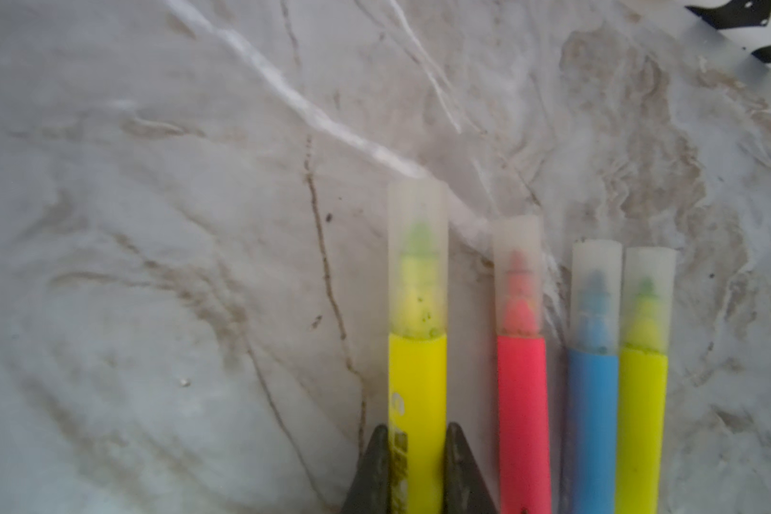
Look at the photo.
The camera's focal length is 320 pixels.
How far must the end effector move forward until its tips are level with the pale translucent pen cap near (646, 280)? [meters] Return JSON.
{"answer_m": 0.039}
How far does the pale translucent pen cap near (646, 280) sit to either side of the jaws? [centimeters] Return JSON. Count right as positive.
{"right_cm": 8.5}
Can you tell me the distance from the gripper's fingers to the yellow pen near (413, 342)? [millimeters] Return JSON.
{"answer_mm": 34}
